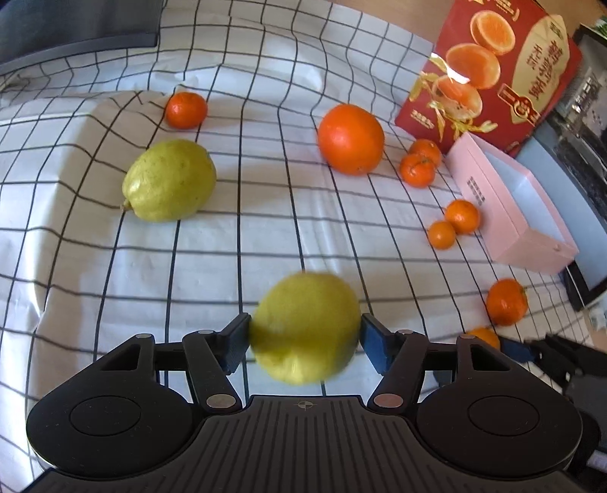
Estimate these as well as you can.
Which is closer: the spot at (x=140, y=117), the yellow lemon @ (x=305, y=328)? The yellow lemon @ (x=305, y=328).
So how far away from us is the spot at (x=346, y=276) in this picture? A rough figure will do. 9 in.
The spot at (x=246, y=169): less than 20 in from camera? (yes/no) Yes.
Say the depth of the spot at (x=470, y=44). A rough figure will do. 11 in.
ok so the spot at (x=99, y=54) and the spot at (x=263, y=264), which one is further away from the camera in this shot The spot at (x=99, y=54).
